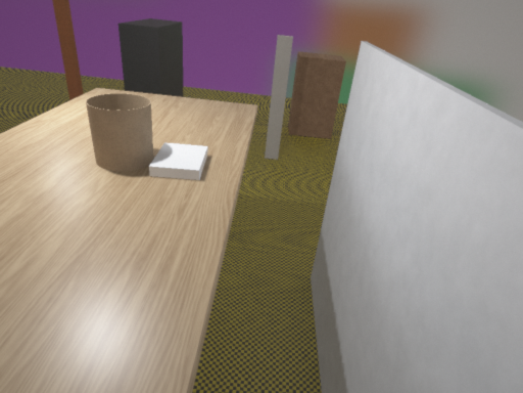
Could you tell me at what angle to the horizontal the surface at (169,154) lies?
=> Approximately 0 degrees.
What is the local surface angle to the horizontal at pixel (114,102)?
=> Approximately 89 degrees.
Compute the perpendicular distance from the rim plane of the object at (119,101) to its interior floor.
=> Approximately 14.2 cm.
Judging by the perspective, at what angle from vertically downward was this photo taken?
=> Approximately 61 degrees.
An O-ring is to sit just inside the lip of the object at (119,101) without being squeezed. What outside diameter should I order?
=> Approximately 13.6 cm.
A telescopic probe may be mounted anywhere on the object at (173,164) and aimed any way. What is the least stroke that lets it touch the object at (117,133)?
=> Approximately 1.4 cm.
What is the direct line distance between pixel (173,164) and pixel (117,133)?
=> Approximately 13.4 cm.
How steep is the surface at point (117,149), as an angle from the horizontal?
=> Approximately 89 degrees.
